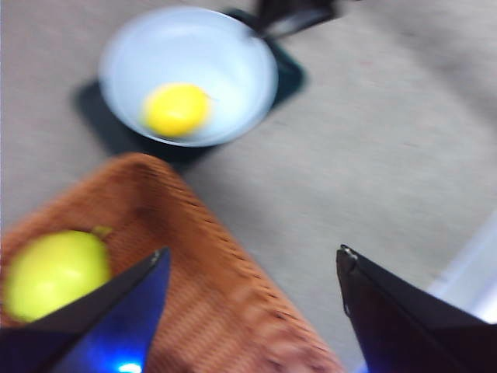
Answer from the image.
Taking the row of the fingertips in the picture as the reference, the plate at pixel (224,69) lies above it.
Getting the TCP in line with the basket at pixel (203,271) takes 53 mm to the left and 137 mm down.
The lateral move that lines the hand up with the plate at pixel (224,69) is 40 mm to the left.
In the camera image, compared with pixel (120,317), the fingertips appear higher.
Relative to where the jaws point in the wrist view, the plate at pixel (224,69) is 53 mm up.
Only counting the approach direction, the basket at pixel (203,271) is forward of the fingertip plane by 195 mm.
